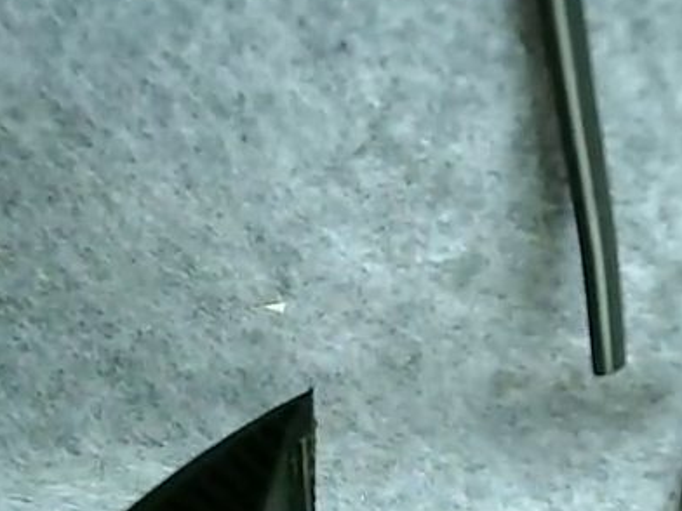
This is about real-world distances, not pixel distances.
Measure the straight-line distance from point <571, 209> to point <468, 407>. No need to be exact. 2 inches
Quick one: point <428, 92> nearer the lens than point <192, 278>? Yes
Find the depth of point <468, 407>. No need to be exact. 5 inches
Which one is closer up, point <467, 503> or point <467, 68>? Point <467, 68>
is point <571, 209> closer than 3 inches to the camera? No
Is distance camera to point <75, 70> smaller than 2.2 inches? No
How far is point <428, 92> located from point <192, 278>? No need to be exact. 2 inches
